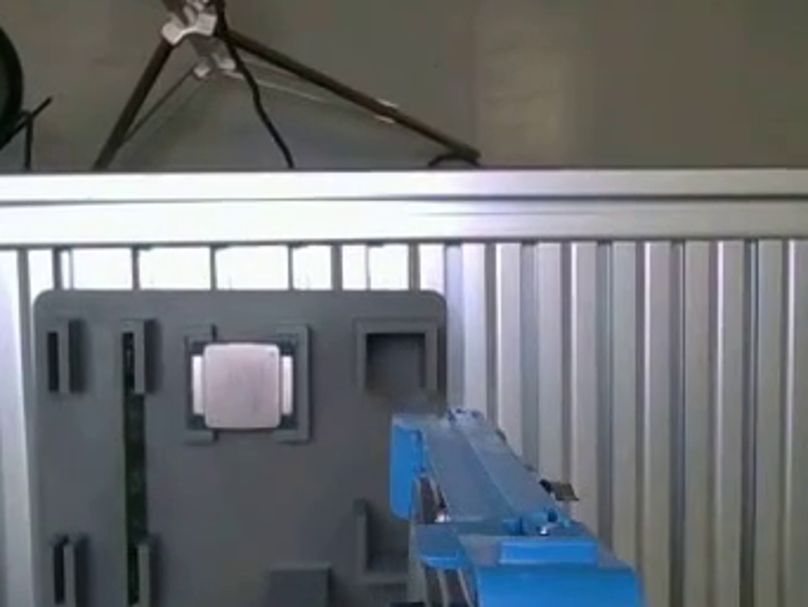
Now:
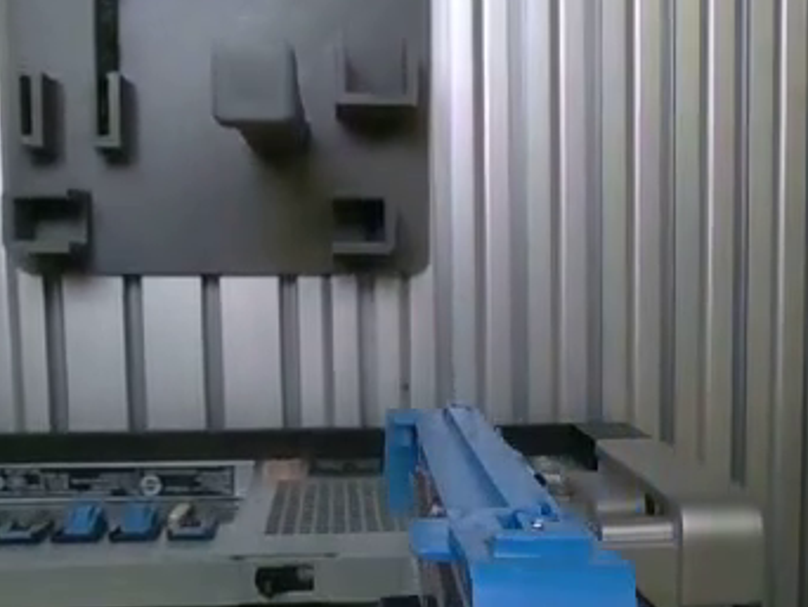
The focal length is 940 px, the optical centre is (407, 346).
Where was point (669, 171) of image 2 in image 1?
[680, 591]
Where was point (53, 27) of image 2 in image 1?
[85, 493]
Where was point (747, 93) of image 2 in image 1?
[755, 512]
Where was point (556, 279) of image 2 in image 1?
out of view
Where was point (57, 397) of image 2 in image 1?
out of view
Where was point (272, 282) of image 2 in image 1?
out of view
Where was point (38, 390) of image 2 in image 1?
out of view
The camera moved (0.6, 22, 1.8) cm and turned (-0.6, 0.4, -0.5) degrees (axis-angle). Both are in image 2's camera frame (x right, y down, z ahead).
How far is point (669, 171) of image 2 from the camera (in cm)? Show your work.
In image 1: (680, 591)
Lens distortion: small
Corrected for the turn = (680, 591) rotated by (0.6, -0.4, 0.5) degrees = (670, 582)
Parallax in y = 582 - 171 = 411 px
Pixels from centre = 582 - 346 = 236 px
Depth = (focal length × move down - pixels from centre × move ahead) / parallax = (940 × 22 - 236 × 1.8) / 411 = (20680 - 424.8) / 411 = 20255.2 / 411 = 49.3 cm
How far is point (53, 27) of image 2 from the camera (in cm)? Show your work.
In image 1: (85, 493)
Lens distortion: small
Corrected for the turn = (85, 493) rotated by (0.6, -0.4, 0.5) degrees = (77, 480)
Parallax in y = 480 - 27 = 453 px
Pixels from centre = 480 - 346 = 134 px
Depth = (focal length × move down - pixels from centre × move ahead) / parallax = (940 × 22 - 134 × 1.8) / 453 = (20680 - 241.2) / 453 = 20438.8 / 453 = 45.1 cm
